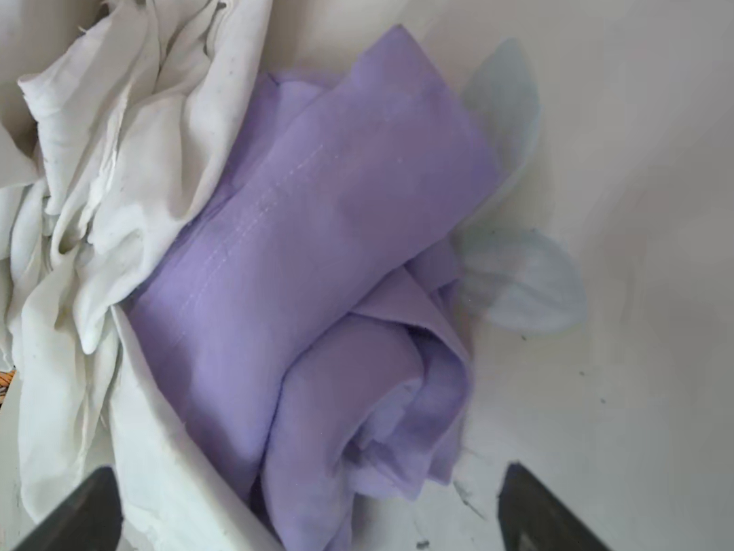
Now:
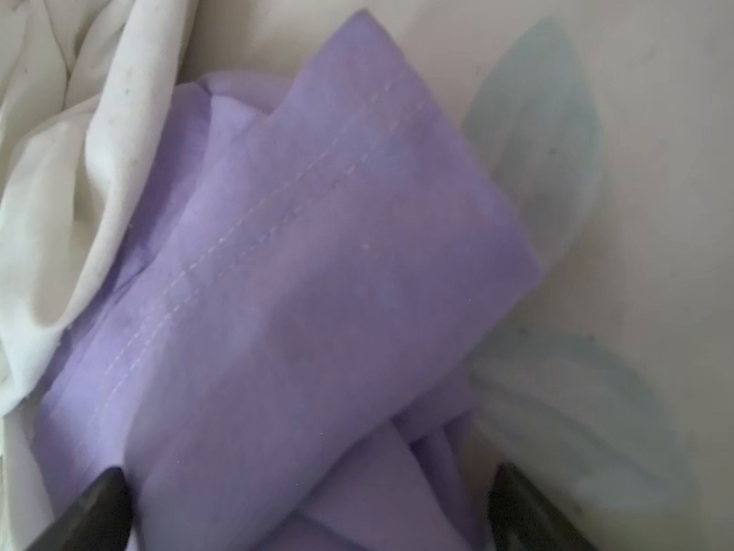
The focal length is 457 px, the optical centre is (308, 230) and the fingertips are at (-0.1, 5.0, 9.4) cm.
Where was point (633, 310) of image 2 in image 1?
[556, 210]
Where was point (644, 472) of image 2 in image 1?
[560, 305]
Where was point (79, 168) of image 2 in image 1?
[182, 127]
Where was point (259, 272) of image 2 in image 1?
[327, 183]
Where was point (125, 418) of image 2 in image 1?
[225, 285]
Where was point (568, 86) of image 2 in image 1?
[522, 82]
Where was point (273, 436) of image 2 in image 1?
[338, 270]
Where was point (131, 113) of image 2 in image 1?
[234, 86]
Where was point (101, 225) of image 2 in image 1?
[211, 159]
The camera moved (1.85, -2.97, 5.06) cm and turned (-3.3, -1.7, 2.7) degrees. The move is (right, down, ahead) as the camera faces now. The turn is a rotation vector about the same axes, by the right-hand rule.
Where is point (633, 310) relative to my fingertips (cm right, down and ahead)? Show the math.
Same point in image 1: (556, 210)
Lens distortion: small
Corrected for the turn = (556, 210) rotated by (3.3, 1.7, -2.7) degrees = (573, 171)
Shift in y = 171 - 310 = -139 px
Pixels from centre = 171 - 230 = -59 px
Depth = (focal length * move down - pixels from centre * move ahead) / shift = (457 * (-2.97) - (-59) * 5.06) / (-139) = (-1357.29 - (-298.54)) / (-139) = -1058.75 / (-139) = 7.6 cm
Right of the camera = (x - centre x) * depth / focal length = (633 - 308) * 7.6 / 457 = 5.4 cm
Down from the camera = (y - centre y) * depth / focal length = (310 - 230) * 7.6 / 457 = 1.3 cm
From the fingertips = (right, down, depth) - fingertips = (5.4, 1.3, 7.6) - (-0.1, 5.0, 9.4) = (5.5, -3.7, -1.8) cm
Between the fingers? no
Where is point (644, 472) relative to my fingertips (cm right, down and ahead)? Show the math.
Same point in image 1: (560, 305)
Lens distortion: small
Corrected for the turn = (560, 305) rotated by (3.3, 1.7, -2.7) degrees = (579, 267)
Shift in y = 267 - 472 = -205 px
Pixels from centre = 267 - 230 = 37 px
Depth = (focal length * move down - pixels from centre * move ahead) / shift = (457 * (-2.97) - 37 * 5.06) / (-205) = (-1357.29 - 187.22) / (-205) = -1544.51 / (-205) = 7.5 cm
Right of the camera: about 5.6 cm
Down from the camera: about 3.7 cm
From the fingertips = (right, down, depth) - fingertips = (5.6, 3.7, 7.5) - (-0.1, 5.0, 9.4) = (5.7, -1.3, -1.9) cm
Between the fingers? no
